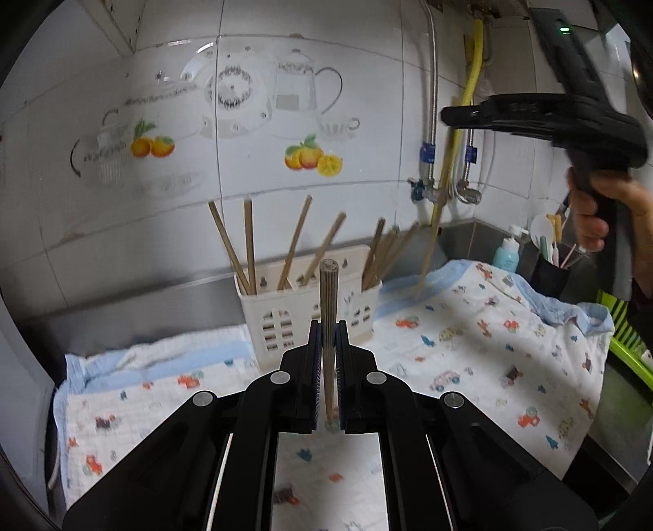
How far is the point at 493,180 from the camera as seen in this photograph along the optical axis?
559 millimetres

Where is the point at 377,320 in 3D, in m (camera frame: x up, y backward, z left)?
(-0.102, -0.445, -0.088)

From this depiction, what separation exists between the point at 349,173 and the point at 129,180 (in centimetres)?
35.4

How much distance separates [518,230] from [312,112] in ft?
1.724

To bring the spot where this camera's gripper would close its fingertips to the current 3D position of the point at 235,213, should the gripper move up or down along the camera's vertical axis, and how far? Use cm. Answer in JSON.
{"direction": "up", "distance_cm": 11.1}

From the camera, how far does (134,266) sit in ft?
0.988

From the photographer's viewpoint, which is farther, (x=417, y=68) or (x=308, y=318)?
(x=417, y=68)

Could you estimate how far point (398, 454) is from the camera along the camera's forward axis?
0.047 m

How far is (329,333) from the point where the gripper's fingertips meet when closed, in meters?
0.014

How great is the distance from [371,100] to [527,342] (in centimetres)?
53.7

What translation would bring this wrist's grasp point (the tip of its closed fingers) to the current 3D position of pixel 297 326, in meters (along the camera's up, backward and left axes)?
(-0.044, -0.180, 0.040)

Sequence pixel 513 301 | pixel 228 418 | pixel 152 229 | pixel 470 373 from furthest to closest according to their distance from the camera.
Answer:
pixel 513 301
pixel 470 373
pixel 152 229
pixel 228 418

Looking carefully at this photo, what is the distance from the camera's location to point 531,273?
503 millimetres

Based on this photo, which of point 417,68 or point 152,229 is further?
point 417,68

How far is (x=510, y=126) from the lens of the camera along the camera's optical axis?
15.8cm

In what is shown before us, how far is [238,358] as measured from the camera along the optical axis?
355mm

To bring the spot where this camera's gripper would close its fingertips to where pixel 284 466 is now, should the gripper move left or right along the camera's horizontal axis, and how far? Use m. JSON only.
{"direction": "left", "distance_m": 0.050}

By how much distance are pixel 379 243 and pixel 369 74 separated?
0.318m

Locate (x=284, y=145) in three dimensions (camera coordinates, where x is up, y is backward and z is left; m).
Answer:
(0.177, -0.341, 0.067)

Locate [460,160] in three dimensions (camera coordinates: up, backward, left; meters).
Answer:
(0.246, -0.500, -0.312)

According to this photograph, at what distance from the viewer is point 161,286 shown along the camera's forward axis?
0.325 meters

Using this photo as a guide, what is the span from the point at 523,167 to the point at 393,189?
38.1 cm

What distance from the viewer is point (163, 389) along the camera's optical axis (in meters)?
0.279

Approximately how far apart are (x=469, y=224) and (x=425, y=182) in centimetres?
25.9

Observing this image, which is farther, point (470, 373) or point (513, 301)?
point (513, 301)

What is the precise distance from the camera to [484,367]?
0.327 meters

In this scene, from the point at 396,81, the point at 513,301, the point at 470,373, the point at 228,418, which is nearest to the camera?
the point at 228,418
